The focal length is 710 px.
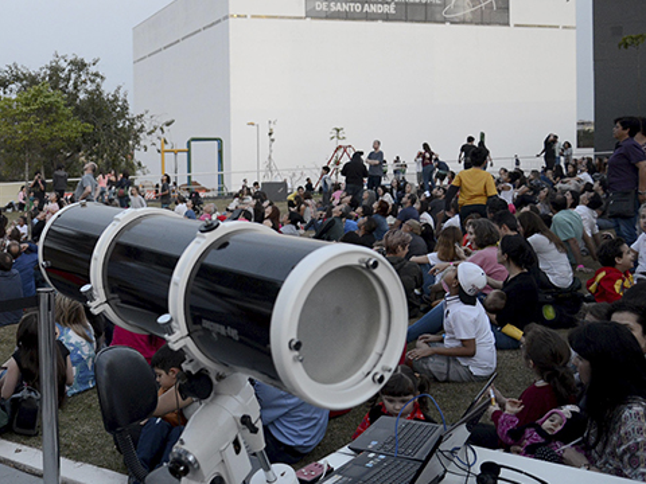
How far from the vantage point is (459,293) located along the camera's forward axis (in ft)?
16.8

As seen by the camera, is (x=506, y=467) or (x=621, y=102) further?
(x=621, y=102)

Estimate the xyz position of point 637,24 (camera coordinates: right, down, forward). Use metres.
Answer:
(12.53, -8.68, 28.98)

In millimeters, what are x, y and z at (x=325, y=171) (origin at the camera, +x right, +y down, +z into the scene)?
(51, -1923, 19408)

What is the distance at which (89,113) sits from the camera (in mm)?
34879

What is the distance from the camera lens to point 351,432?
4511mm

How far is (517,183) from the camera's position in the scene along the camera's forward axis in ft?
49.1

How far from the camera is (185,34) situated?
37054mm

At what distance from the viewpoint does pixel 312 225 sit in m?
12.7

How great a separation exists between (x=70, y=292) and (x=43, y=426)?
42.9 inches

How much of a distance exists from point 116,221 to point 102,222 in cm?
15

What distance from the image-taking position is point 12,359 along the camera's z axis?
472 centimetres

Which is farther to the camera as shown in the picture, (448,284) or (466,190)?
(466,190)

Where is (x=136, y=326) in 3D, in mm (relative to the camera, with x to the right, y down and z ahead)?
(-517, 233, 1957)

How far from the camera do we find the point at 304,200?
47.3 feet

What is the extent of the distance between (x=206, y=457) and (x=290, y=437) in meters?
2.30

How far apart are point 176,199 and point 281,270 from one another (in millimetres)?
16502

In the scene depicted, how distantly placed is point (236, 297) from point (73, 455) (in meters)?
3.32

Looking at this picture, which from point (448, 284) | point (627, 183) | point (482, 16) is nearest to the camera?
point (448, 284)

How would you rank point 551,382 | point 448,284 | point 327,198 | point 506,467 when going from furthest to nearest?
point 327,198, point 448,284, point 551,382, point 506,467

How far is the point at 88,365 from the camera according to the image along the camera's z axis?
5417mm

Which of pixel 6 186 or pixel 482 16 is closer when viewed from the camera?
pixel 6 186

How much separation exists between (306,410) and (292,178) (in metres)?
27.6
